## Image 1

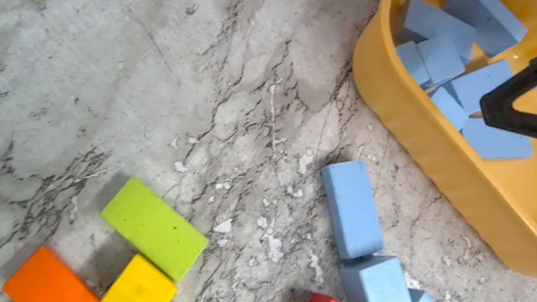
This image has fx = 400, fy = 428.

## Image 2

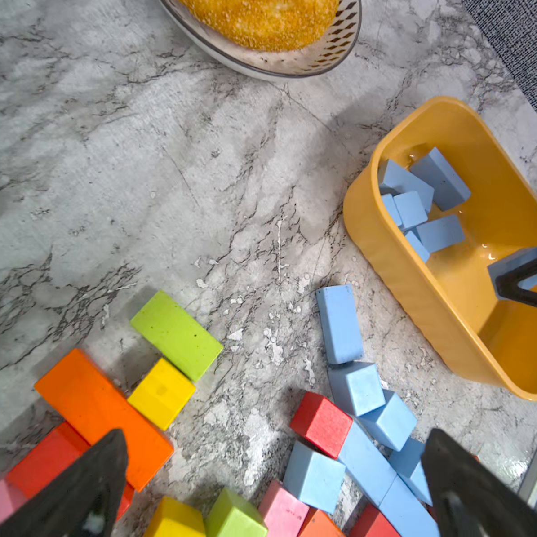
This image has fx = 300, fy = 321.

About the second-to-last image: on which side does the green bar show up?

Left

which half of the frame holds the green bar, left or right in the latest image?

Left

